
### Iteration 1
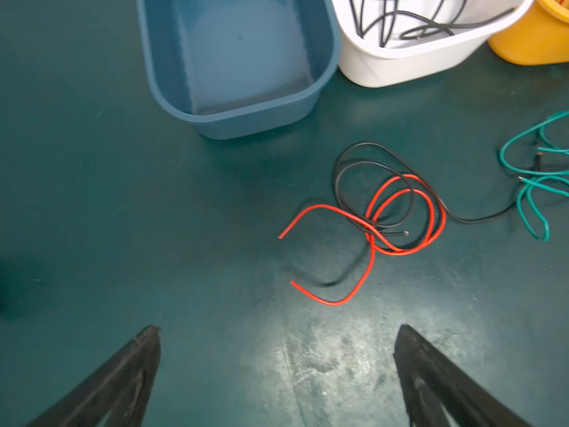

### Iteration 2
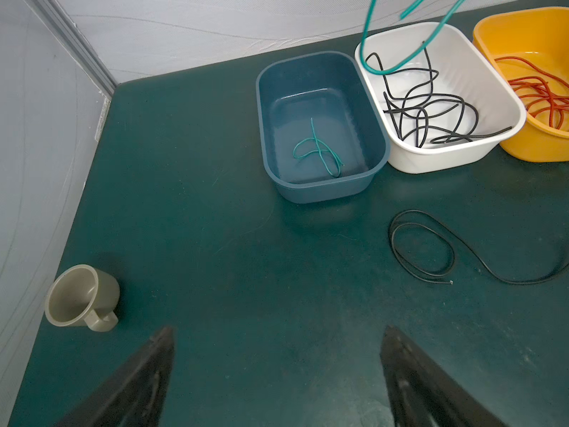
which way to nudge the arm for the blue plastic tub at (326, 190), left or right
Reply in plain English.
It's right for the blue plastic tub at (326, 190).
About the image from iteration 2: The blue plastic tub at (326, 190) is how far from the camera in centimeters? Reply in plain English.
Depth: 31.0 cm.
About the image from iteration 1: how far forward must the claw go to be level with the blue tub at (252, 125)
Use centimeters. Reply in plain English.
About 17.3 cm.
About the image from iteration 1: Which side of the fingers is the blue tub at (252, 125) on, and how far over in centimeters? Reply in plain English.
Close to 1.8 cm to the left.
